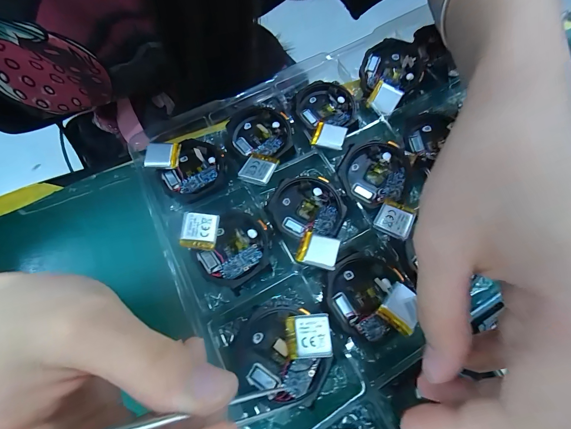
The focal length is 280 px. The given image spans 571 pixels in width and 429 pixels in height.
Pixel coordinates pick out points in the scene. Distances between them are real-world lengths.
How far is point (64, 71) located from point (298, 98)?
0.188m

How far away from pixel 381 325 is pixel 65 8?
0.281 meters

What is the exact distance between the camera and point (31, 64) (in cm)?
21.0

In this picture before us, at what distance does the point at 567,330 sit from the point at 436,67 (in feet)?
0.740

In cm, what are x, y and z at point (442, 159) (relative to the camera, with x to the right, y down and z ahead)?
(6.3, -2.2, 11.1)

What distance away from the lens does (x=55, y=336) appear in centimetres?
8.7

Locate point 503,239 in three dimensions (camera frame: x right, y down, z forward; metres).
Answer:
(0.064, 0.007, 0.081)

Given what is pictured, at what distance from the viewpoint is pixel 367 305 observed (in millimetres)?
169

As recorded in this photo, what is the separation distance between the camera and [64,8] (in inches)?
7.13

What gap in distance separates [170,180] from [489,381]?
0.684 feet

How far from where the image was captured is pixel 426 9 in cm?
24.4

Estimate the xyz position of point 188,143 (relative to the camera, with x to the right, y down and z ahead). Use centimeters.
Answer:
(-7.4, -5.4, 21.0)

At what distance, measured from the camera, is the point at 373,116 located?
221mm

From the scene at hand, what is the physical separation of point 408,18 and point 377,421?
12.75 inches

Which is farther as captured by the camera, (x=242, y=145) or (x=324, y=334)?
(x=242, y=145)

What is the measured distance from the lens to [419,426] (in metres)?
0.099

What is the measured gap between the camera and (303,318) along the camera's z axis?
0.151 m

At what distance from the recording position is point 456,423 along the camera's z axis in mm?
89

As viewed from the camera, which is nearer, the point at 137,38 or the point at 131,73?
the point at 137,38

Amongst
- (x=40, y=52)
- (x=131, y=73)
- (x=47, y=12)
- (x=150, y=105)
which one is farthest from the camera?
(x=150, y=105)

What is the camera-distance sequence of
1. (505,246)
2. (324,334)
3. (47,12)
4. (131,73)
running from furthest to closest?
(131,73), (47,12), (324,334), (505,246)

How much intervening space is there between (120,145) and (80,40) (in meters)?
0.188
